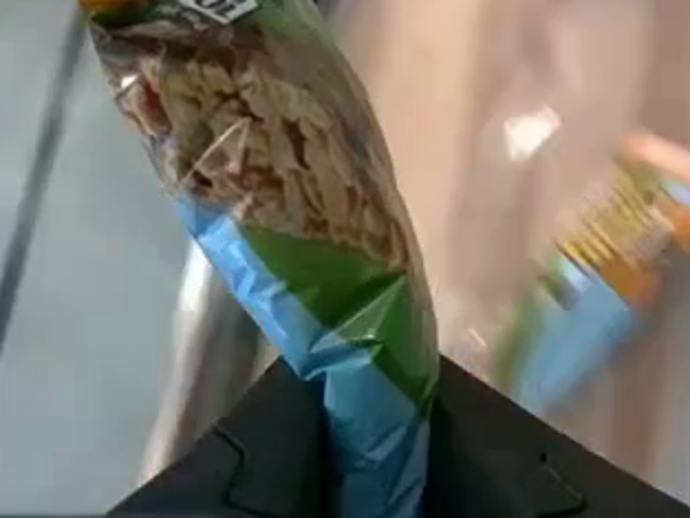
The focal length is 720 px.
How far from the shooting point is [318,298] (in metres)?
0.08

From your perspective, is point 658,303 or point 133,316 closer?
point 658,303

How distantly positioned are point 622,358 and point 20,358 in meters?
1.63

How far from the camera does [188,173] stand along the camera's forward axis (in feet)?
0.26

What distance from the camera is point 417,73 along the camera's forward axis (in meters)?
0.29

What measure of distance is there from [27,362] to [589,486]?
67.35 inches

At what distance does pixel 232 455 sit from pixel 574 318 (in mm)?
169

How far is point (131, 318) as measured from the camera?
1.48 m

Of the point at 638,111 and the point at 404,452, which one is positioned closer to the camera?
the point at 404,452

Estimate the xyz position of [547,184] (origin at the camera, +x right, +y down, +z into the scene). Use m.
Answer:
(0.069, -0.026, 0.249)

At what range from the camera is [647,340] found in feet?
0.72

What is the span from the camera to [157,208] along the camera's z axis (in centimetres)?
152.6

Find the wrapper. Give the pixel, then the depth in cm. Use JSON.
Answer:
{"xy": [356, 435], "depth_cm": 8.2}

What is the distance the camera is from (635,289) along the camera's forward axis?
21.4 cm

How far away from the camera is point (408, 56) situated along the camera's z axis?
290mm

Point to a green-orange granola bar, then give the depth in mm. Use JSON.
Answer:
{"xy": [259, 142], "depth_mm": 81}

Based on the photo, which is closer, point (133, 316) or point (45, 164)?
point (133, 316)

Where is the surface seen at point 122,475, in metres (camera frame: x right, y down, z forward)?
(-0.439, 0.425, 1.380)
